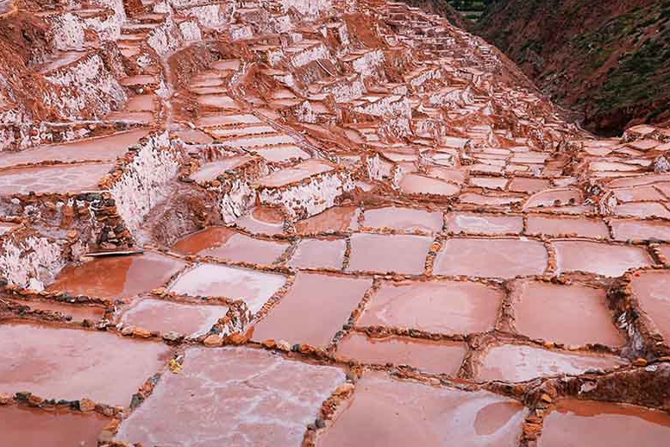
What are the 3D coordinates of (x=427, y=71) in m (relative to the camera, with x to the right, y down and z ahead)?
(4.73, -7.77, 34.01)

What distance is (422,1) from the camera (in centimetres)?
7232

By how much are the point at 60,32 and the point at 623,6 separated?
1638 inches

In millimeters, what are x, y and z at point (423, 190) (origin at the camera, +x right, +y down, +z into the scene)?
(2319, -875, 17444)

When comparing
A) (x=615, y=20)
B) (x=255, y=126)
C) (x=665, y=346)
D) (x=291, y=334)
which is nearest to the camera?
(x=665, y=346)

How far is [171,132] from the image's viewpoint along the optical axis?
14.5m

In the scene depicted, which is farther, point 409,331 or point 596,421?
point 409,331

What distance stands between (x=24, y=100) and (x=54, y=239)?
583 cm

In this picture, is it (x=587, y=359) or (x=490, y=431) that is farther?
(x=587, y=359)

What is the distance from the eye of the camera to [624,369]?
20.3 feet

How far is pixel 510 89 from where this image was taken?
38.4 metres

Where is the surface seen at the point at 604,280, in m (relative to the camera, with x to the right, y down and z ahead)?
(3.62, 0.75, 9.02)

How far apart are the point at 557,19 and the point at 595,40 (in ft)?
32.5

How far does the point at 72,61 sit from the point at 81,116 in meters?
1.63

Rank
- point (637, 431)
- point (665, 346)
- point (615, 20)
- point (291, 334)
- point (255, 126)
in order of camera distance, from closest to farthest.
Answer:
point (637, 431), point (665, 346), point (291, 334), point (255, 126), point (615, 20)

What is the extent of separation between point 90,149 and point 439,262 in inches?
254

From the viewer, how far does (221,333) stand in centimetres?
746

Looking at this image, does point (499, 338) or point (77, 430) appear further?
point (499, 338)

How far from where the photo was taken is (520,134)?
30.0m

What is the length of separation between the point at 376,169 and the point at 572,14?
41164mm

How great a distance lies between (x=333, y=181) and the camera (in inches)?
575

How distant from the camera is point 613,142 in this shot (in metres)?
23.4

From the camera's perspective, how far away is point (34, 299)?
799 centimetres
